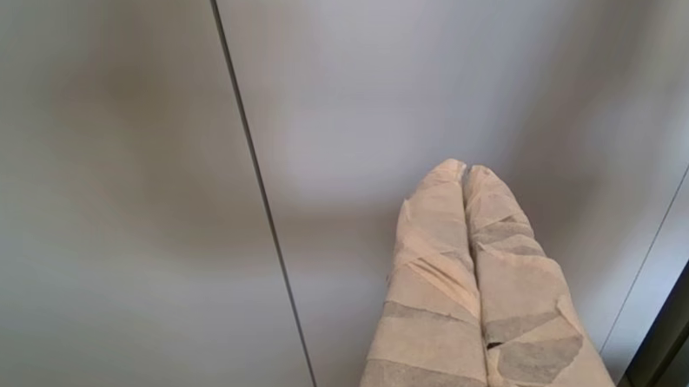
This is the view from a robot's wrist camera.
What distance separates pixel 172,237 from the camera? 61.3 centimetres
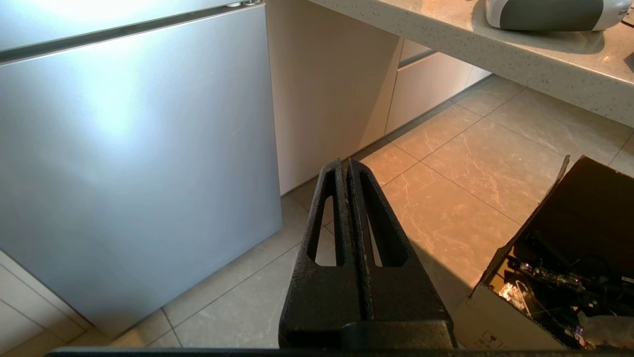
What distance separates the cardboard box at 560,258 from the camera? 104.8 centimetres
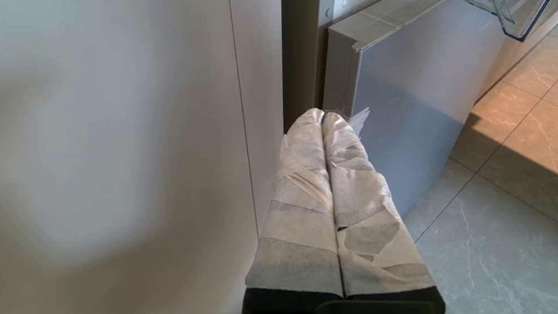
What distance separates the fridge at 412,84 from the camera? 55.7 centimetres
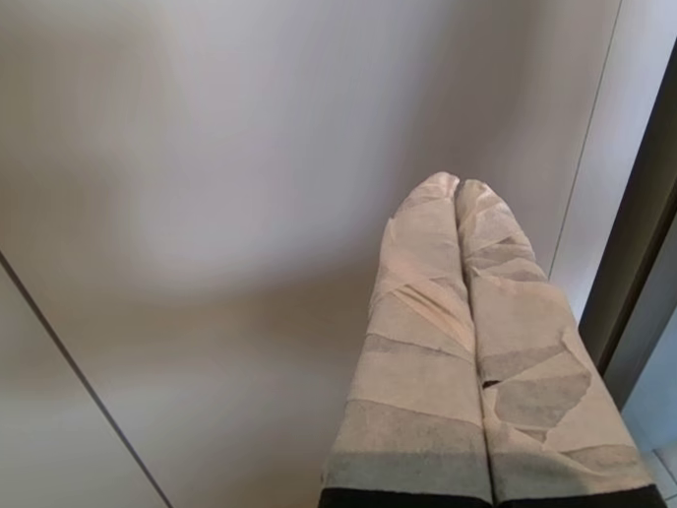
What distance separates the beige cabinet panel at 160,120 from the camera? 40.9 centimetres
